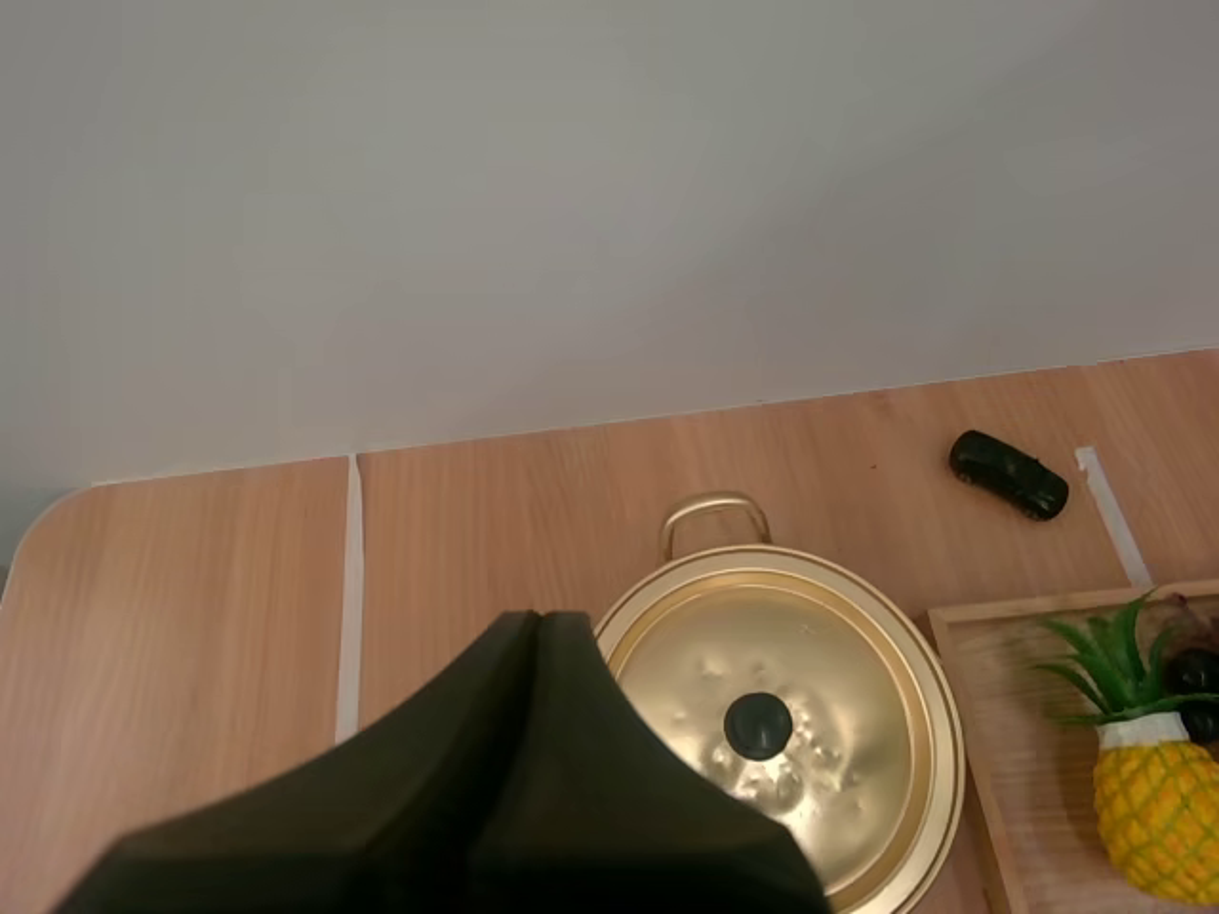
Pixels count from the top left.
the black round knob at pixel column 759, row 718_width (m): 0.028
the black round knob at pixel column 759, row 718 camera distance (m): 0.318
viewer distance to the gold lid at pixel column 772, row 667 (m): 0.335
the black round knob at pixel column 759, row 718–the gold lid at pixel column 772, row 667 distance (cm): 2.6
